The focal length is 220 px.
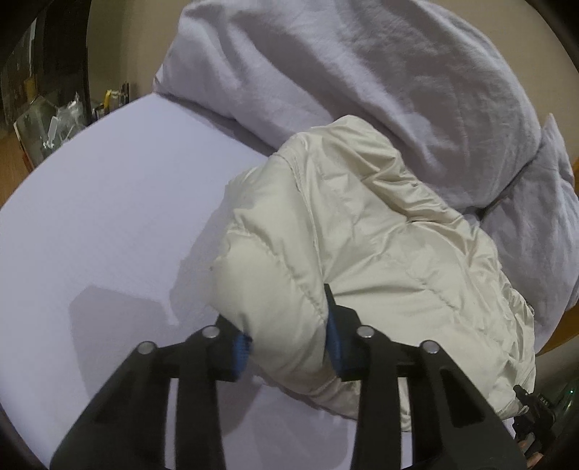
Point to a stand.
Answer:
(47,119)

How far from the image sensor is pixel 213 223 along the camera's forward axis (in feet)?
0.651

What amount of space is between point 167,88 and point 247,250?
358 mm

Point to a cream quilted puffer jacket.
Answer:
(362, 231)

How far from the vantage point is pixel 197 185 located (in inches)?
8.43

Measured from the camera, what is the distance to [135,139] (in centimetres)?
21.8

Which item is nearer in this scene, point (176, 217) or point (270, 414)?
point (270, 414)

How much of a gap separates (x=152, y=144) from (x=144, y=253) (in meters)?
0.152

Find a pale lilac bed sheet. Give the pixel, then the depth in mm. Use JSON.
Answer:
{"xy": [101, 224], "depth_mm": 153}

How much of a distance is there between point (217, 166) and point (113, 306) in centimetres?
18.2

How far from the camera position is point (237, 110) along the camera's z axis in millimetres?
243

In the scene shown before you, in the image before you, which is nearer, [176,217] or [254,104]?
[176,217]

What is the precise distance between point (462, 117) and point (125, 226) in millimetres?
385

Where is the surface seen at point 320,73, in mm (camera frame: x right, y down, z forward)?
(37, -186, 203)

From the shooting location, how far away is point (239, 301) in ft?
0.279

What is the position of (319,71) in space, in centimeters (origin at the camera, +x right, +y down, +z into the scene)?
(3.5, -18.8, 20.2)

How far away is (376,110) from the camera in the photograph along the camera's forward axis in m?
0.215

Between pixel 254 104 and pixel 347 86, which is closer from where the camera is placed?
pixel 347 86

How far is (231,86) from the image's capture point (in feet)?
0.731

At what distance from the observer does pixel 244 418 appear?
10.9 centimetres
